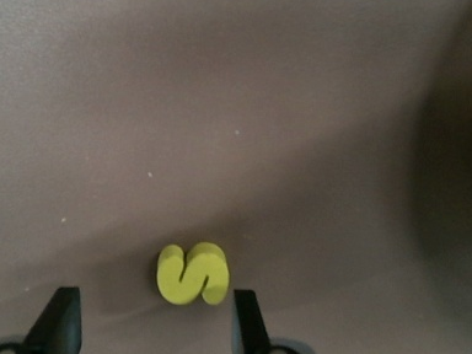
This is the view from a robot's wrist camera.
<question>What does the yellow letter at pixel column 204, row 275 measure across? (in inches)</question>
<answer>1.0 in</answer>
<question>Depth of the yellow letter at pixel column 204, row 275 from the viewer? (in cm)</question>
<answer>16.2 cm</answer>
